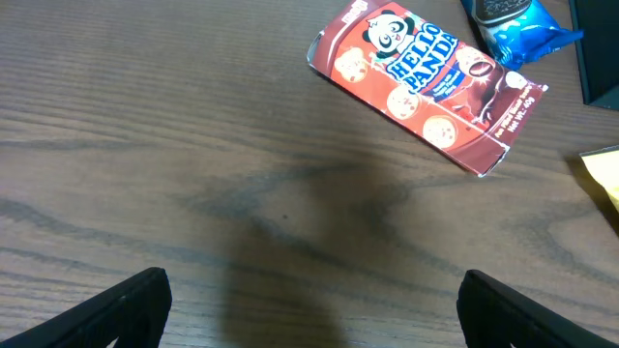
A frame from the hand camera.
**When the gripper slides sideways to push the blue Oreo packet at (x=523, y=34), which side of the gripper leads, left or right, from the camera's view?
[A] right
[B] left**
[A] right

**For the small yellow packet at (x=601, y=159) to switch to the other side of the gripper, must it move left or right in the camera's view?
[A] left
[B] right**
[A] left

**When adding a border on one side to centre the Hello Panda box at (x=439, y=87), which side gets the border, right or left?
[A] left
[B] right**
[B] right

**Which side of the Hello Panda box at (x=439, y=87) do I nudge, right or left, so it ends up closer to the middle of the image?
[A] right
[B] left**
[A] right

